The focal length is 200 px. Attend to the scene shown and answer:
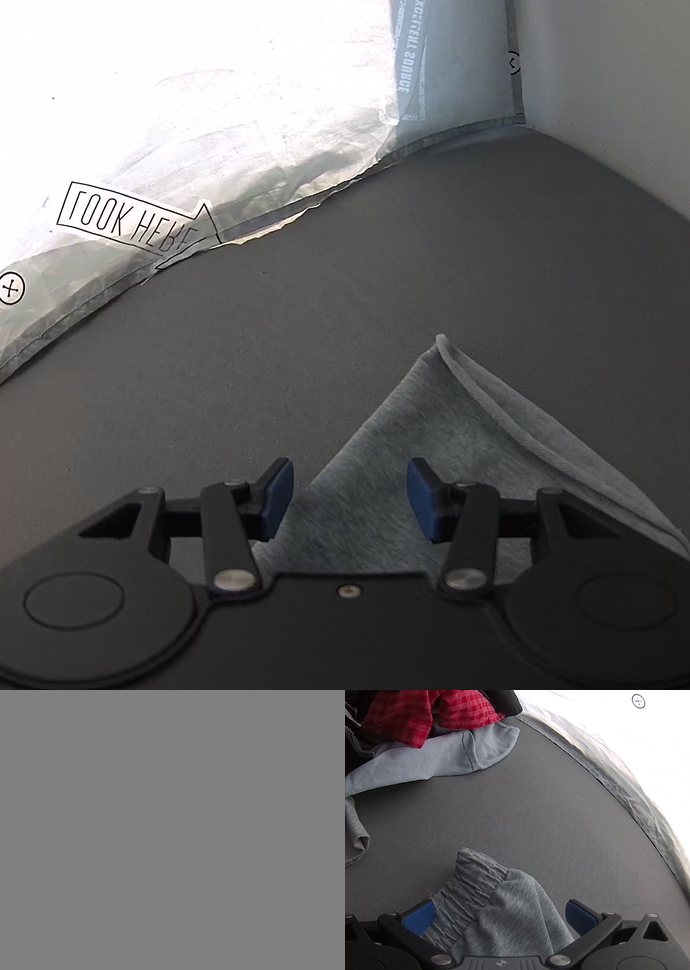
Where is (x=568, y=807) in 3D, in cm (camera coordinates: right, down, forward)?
(7.7, -3.4, 29.2)

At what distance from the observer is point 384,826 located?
18.2 centimetres

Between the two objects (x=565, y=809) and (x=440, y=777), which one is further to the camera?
(x=565, y=809)

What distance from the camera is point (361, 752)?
13.6 cm

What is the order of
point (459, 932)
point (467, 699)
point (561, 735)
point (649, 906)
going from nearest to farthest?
point (459, 932) → point (467, 699) → point (649, 906) → point (561, 735)

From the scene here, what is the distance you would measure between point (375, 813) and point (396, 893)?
10.2 centimetres

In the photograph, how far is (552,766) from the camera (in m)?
0.350

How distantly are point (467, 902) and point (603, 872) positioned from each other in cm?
18.0

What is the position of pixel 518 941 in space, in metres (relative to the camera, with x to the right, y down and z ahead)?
(0.002, 0.077, 0.125)

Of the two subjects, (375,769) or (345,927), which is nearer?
(345,927)

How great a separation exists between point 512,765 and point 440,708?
5.95 inches

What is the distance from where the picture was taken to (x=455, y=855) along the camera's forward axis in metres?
0.190

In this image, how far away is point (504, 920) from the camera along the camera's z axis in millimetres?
130

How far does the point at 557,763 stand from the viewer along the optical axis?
0.366 meters

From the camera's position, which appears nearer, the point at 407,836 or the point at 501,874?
the point at 501,874

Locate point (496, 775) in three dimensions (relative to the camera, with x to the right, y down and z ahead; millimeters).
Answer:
(-29, -80, 284)

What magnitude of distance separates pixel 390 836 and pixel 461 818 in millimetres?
81

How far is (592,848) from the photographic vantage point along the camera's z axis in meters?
0.259

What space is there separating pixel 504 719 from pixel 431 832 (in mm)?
368

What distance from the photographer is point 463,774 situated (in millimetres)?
265

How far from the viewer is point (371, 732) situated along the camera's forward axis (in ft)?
0.558

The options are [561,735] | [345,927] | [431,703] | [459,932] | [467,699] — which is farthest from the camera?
[561,735]

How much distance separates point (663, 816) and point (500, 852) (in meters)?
0.343
